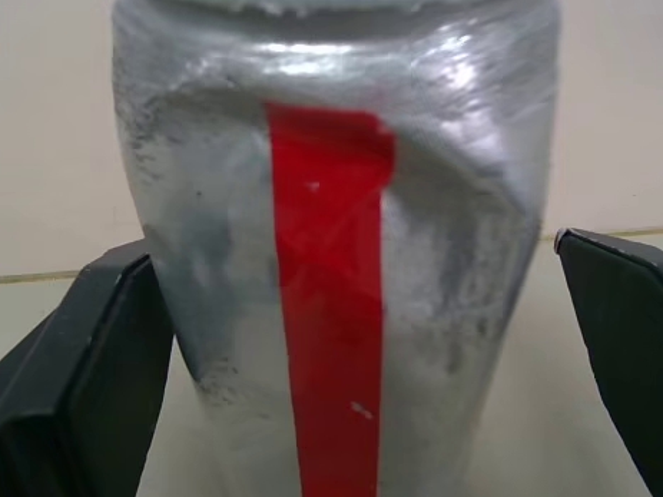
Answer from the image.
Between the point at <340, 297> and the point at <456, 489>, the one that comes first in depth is the point at <340, 297>.
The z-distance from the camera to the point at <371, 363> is 2.6 inches.
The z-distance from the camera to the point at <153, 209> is 2.5 inches.
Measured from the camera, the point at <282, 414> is 2.9 inches away.
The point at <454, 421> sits 3.2 inches from the camera.
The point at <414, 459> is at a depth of 3.1 inches.
